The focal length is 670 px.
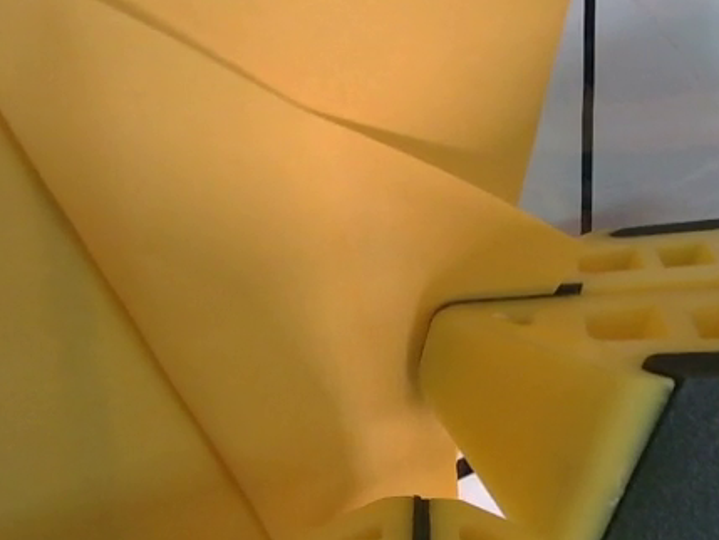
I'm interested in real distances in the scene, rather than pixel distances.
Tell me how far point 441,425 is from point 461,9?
0.07 meters

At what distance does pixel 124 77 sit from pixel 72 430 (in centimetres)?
4.1

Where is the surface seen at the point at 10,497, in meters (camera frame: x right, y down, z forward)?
(-0.038, 0.025, 0.075)

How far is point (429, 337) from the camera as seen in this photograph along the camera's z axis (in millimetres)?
105

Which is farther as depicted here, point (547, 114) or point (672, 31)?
point (672, 31)

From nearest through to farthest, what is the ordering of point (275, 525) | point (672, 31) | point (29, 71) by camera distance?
point (29, 71) < point (275, 525) < point (672, 31)

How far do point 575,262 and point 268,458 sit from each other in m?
0.06

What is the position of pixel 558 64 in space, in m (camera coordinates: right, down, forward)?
(0.038, -0.039, 0.125)

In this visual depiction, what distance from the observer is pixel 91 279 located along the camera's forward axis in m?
0.08

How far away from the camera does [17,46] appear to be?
7.1 cm

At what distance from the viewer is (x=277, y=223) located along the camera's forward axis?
90 millimetres

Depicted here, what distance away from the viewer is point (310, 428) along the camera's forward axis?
0.318ft

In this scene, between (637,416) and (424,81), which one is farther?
(424,81)

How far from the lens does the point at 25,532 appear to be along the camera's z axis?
0.251 feet

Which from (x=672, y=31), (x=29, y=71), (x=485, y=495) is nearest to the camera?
(x=29, y=71)

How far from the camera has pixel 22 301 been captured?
0.243ft

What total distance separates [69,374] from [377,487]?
0.169 ft

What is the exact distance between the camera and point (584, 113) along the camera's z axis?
0.432 ft

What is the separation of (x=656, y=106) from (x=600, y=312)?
3.13 inches

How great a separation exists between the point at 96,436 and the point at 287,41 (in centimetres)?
5.6

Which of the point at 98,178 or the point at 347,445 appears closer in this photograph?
the point at 98,178

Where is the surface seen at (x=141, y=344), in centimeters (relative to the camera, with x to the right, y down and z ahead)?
(-2.6, 0.9, 8.3)

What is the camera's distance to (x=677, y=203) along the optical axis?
158mm
